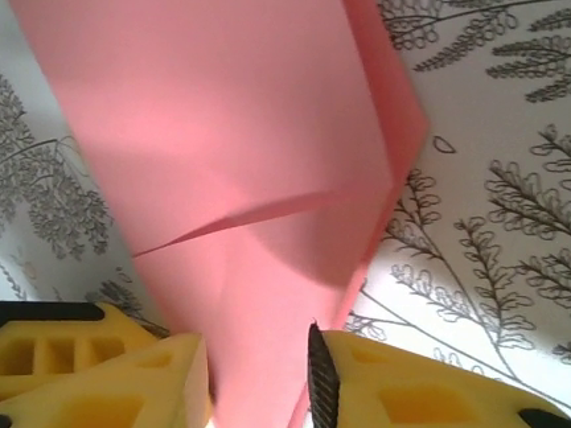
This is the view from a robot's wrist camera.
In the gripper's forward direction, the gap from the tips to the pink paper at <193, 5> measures 2 in.
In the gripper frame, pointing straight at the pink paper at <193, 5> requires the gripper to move up.
